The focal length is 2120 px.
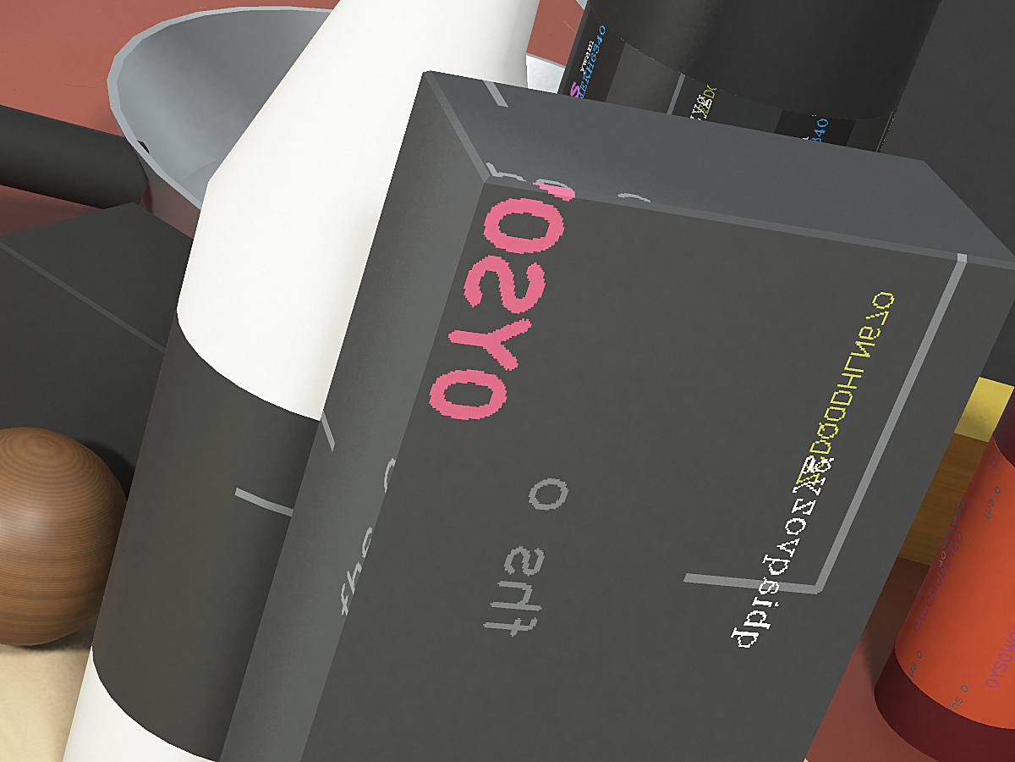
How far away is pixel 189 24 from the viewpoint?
27.82 inches

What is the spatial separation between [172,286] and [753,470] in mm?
213

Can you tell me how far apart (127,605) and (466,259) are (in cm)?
14.0

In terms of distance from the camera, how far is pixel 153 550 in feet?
1.251

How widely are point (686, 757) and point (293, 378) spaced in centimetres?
8.9

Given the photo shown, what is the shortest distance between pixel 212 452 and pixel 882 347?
122 millimetres

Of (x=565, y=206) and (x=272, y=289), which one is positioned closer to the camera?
(x=565, y=206)

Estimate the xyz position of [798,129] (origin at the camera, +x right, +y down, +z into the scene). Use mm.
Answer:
(64, -55, 463)

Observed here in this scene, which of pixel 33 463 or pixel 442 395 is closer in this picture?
pixel 442 395

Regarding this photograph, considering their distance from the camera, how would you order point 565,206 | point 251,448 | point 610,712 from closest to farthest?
point 565,206 < point 610,712 < point 251,448

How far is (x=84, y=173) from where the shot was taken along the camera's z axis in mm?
596

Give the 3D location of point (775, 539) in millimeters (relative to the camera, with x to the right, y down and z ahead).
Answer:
(40, 24, 319)

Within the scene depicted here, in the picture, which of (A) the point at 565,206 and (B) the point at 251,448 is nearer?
(A) the point at 565,206

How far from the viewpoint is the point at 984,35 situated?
3.665 feet

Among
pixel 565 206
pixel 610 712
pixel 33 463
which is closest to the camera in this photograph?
pixel 565 206

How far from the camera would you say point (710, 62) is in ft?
1.501

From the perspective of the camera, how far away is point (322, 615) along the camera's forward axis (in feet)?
1.038

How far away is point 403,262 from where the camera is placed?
0.301 metres

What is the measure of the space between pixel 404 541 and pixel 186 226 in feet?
1.030

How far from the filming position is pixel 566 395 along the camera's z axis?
29.5 centimetres

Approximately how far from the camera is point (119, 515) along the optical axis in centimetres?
45.5

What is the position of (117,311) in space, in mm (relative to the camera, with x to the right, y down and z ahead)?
(-86, -15, 470)

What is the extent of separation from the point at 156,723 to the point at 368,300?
0.380 ft
